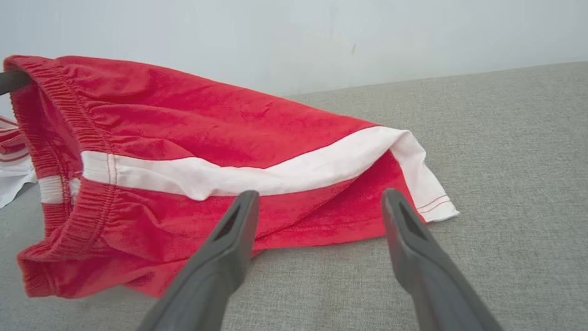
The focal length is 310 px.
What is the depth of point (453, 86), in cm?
36.3
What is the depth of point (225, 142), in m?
0.218
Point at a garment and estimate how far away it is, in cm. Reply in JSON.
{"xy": [156, 139], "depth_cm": 20.2}
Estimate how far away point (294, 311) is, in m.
0.191
